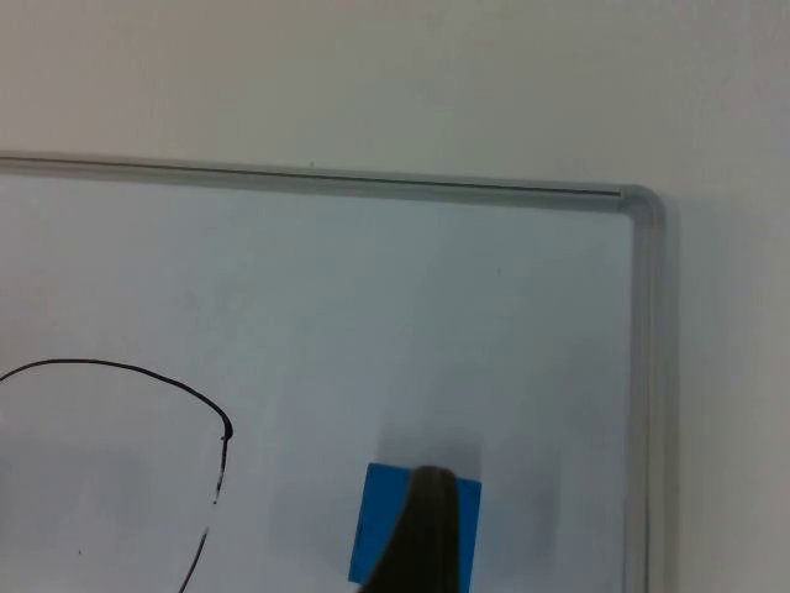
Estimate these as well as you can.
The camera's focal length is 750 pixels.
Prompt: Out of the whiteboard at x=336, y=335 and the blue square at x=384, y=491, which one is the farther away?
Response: the whiteboard

